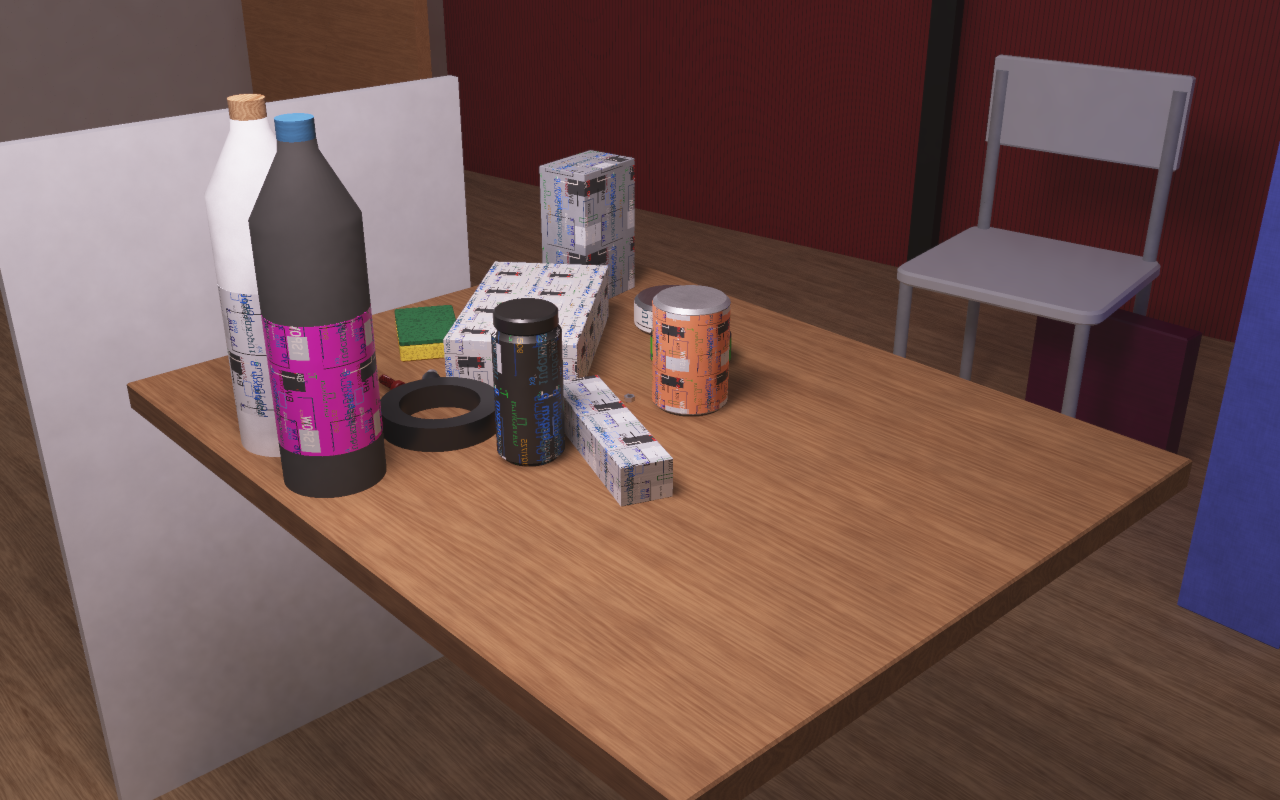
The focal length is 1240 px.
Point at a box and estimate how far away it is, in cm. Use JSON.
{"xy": [615, 443], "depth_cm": 105.2}
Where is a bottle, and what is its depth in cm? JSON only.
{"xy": [317, 320], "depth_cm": 97.5}
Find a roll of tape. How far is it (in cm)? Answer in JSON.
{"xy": [438, 430], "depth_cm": 110.9}
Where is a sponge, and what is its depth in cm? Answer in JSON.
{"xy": [423, 331], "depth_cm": 131.9}
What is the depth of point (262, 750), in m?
1.930
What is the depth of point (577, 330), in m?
1.221
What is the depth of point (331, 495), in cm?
104.1
